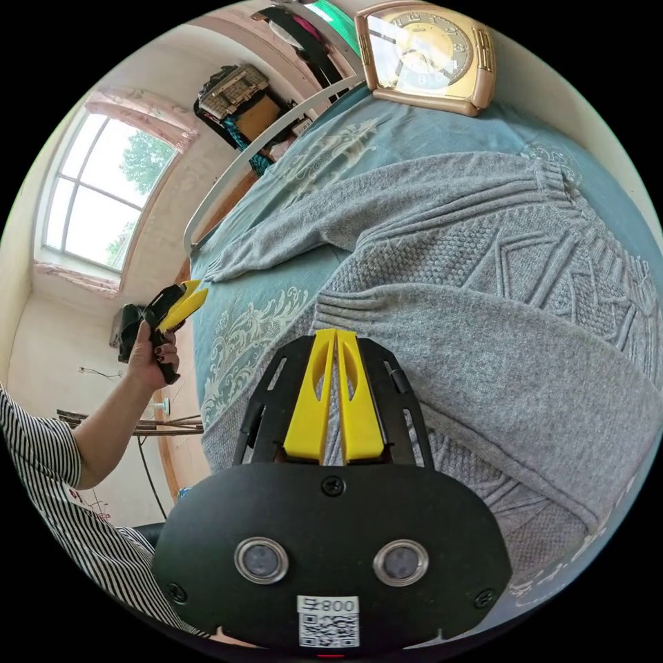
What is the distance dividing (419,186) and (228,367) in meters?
0.48

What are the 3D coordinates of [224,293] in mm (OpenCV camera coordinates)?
(-288, -114, 459)

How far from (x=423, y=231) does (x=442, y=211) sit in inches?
1.65

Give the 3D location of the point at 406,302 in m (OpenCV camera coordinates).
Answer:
(0.081, -0.039, 0.204)

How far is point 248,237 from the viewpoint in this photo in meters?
0.43

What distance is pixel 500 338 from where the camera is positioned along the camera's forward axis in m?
0.15

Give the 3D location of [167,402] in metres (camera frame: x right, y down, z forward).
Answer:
(-2.991, 1.186, 2.597)

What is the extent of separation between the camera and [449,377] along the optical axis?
0.565 ft

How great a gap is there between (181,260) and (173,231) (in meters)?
0.57

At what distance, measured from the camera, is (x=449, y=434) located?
0.528 ft

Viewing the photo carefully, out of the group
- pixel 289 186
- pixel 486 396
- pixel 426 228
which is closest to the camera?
pixel 486 396

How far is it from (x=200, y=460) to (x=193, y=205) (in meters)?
3.52

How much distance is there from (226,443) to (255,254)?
1.339 feet

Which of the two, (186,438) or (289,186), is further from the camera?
(186,438)

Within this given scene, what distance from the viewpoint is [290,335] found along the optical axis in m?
0.28

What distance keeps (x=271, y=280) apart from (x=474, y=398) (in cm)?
37.7

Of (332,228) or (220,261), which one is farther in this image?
(220,261)

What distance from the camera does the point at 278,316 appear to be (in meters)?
0.33

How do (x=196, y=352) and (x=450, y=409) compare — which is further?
(x=196, y=352)

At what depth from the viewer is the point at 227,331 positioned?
0.42 meters

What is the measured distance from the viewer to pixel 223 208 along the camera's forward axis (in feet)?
7.68

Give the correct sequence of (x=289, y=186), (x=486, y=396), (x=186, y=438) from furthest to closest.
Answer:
(x=186, y=438) → (x=289, y=186) → (x=486, y=396)

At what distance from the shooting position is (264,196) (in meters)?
0.48
